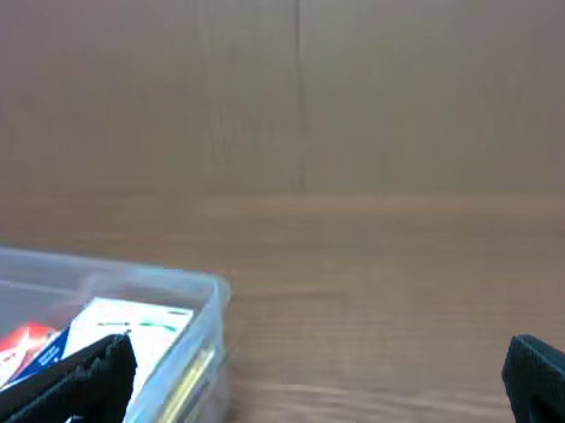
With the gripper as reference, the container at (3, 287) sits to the left.
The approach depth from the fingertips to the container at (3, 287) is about 8.2in.
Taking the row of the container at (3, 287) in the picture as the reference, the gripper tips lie below it.
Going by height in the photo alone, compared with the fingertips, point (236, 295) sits higher.
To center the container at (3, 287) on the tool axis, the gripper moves 10.8in left and 5.1in down.
